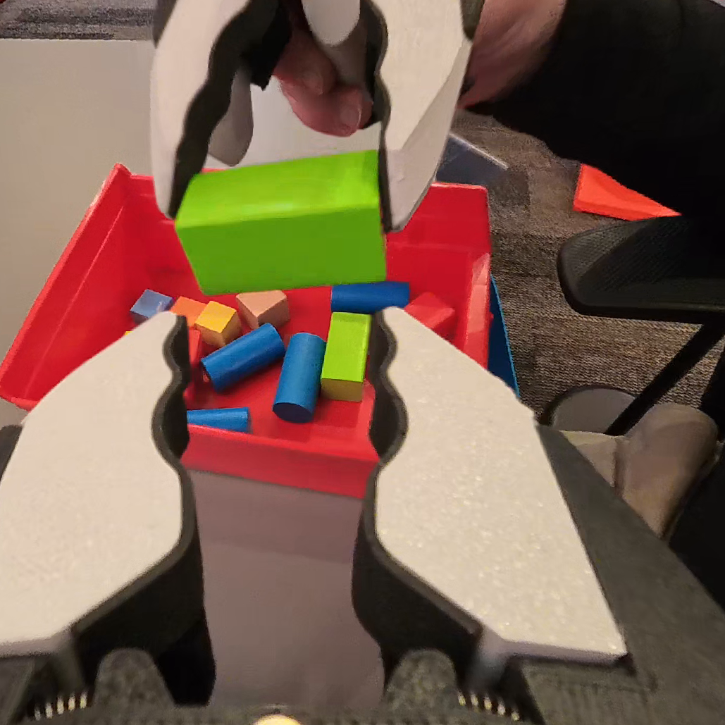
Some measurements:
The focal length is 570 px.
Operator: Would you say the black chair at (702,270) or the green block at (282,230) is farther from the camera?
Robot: The black chair is deeper.
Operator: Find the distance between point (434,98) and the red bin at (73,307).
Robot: About 31.5 cm apart.
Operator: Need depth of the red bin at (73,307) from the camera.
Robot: About 37.7 cm from the camera.
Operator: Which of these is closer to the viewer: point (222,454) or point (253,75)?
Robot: That would be point (253,75).
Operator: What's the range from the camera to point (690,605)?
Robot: The depth is 7.1 cm.
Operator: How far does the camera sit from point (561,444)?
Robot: About 9.3 cm from the camera.
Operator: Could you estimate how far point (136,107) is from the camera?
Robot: Maybe 63.9 cm.
